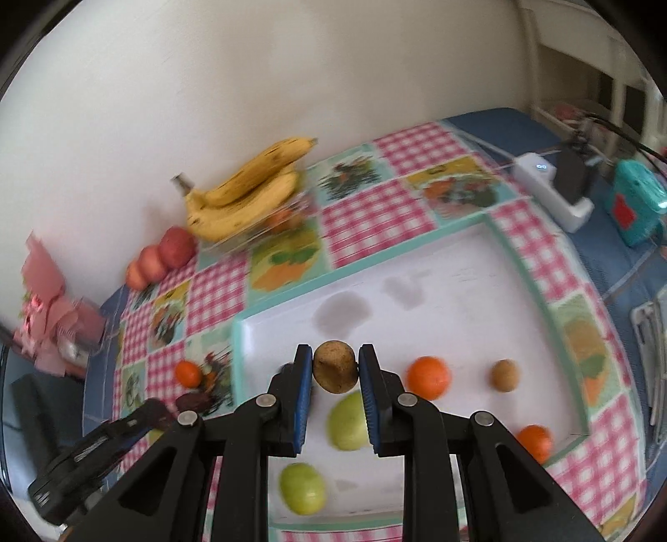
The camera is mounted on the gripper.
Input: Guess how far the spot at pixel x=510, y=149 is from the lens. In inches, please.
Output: 11.2 inches
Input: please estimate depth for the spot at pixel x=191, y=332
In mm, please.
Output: 339 millimeters
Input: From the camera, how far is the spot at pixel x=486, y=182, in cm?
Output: 26.7 centimeters
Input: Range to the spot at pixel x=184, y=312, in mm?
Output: 368 millimeters
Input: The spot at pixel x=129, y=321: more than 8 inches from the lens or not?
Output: yes
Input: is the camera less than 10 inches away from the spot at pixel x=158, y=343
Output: no
